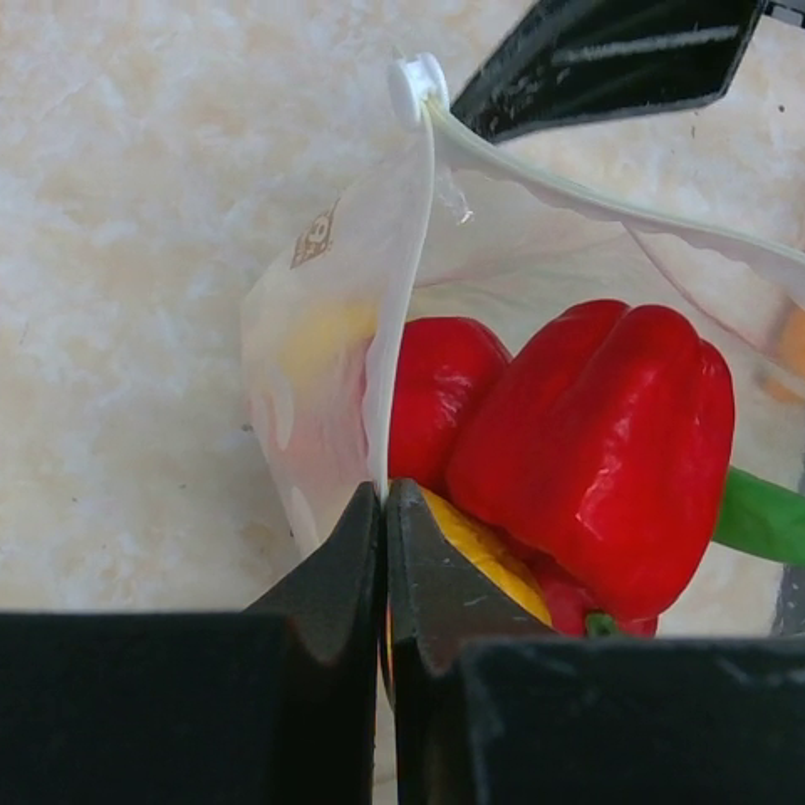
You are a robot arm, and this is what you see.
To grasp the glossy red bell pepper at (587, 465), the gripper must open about 7.5 cm.
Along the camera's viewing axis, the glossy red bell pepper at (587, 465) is 19.4 cm out.
